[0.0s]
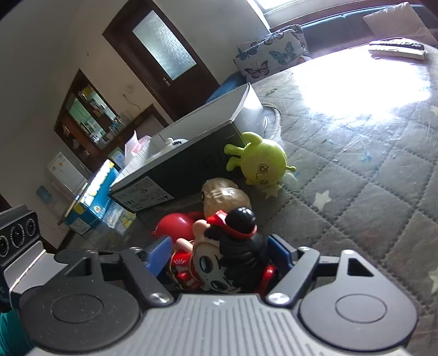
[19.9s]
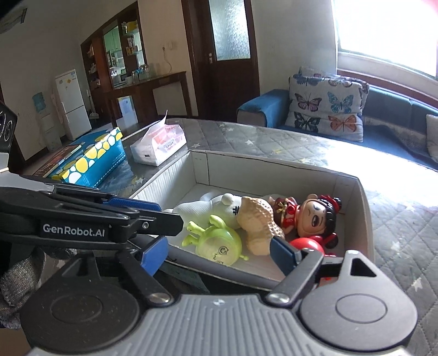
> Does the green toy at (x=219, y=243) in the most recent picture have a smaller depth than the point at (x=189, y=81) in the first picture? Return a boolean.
true
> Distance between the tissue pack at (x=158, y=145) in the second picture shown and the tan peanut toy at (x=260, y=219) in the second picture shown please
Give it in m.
about 0.33 m
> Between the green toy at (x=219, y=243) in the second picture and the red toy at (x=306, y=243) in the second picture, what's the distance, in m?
about 0.09 m
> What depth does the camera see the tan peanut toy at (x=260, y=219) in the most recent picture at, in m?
about 0.22 m
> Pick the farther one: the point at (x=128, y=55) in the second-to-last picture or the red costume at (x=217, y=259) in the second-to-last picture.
the point at (x=128, y=55) in the second-to-last picture
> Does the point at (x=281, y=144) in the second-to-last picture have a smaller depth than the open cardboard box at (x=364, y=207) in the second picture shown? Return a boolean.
false
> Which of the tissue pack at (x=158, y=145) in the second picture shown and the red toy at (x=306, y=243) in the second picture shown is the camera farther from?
the tissue pack
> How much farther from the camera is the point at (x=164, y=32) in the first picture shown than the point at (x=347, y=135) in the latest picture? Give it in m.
0.74 m
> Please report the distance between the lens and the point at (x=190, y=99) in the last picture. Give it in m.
about 2.43 m
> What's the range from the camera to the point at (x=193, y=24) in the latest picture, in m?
about 1.82 m
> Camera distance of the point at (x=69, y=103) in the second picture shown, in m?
about 2.97 m
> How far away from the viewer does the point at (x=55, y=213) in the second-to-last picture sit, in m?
about 3.51 m
